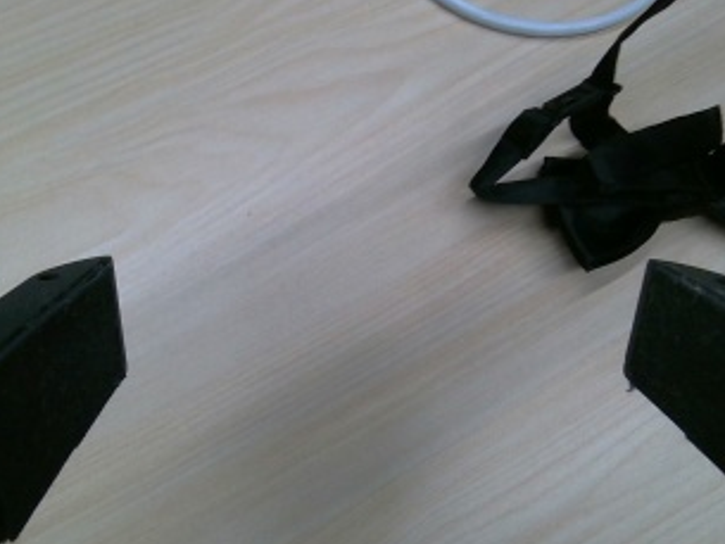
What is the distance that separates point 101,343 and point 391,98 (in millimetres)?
162

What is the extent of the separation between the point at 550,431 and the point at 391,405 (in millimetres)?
54

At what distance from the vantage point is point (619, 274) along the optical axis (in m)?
0.19

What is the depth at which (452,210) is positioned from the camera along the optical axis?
0.651 feet

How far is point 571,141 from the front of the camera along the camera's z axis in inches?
8.24

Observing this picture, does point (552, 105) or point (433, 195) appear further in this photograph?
point (433, 195)

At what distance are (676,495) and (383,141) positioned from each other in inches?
6.31

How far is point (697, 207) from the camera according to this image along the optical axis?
0.19 meters

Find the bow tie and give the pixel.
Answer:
[654, 184]

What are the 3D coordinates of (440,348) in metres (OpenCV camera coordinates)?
(0.027, 0.027, 0.182)

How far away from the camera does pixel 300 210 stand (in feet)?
0.64

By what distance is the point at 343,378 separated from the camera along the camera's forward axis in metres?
0.18

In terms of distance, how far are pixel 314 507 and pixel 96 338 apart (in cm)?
10.8

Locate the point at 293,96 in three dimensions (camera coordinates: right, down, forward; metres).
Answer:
(-0.028, -0.072, 0.211)

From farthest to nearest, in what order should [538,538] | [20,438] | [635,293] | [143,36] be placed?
[143,36]
[635,293]
[538,538]
[20,438]

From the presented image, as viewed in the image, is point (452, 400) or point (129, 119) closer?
point (452, 400)

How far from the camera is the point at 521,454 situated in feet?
0.57

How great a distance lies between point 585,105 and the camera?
0.578 ft
